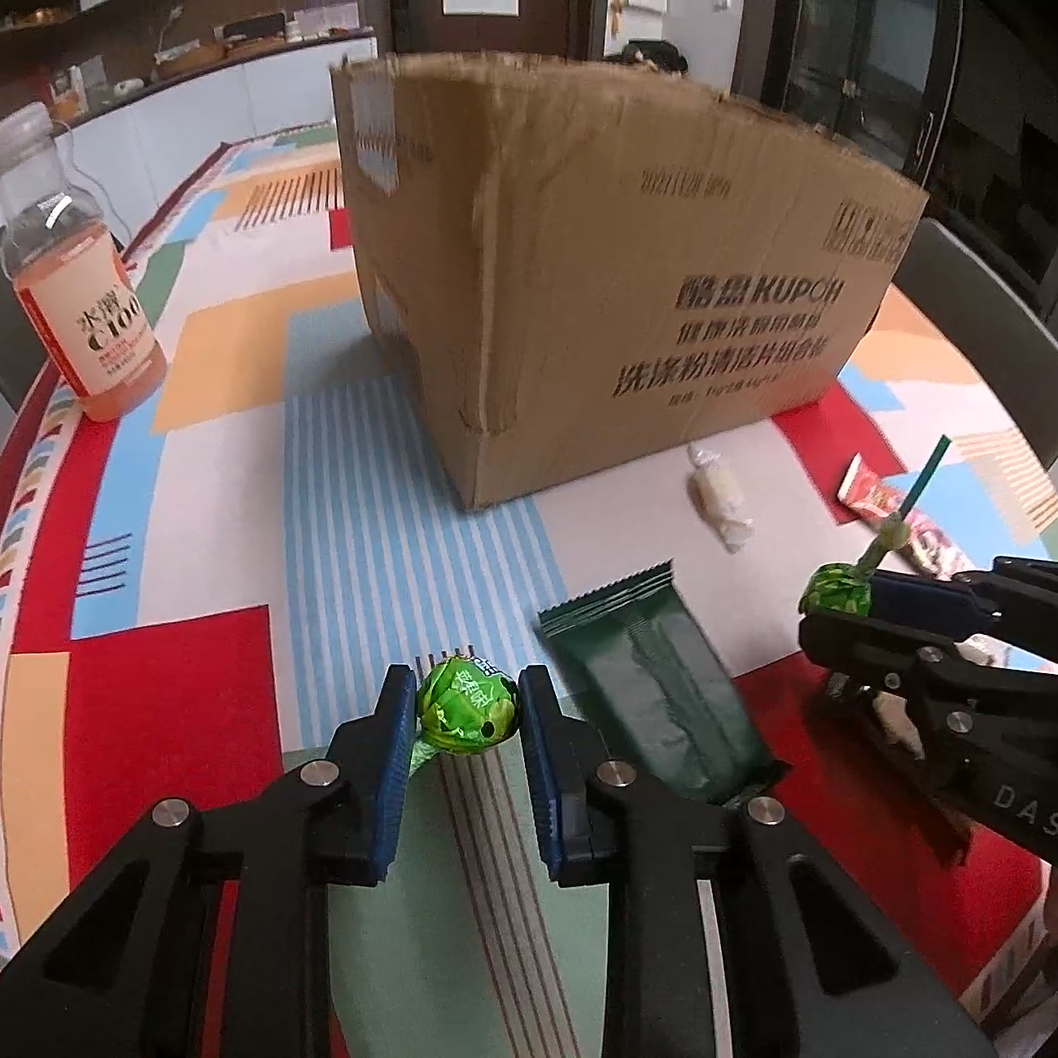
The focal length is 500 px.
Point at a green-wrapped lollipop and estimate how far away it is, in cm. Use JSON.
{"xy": [465, 696], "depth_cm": 11.0}
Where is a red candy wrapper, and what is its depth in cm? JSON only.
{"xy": [863, 490], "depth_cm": 19.5}
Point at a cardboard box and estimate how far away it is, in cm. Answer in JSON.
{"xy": [605, 266], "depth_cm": 11.1}
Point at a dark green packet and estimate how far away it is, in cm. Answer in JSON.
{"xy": [664, 703], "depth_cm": 14.6}
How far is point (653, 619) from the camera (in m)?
0.161
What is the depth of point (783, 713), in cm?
15.1
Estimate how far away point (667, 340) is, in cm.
14.5
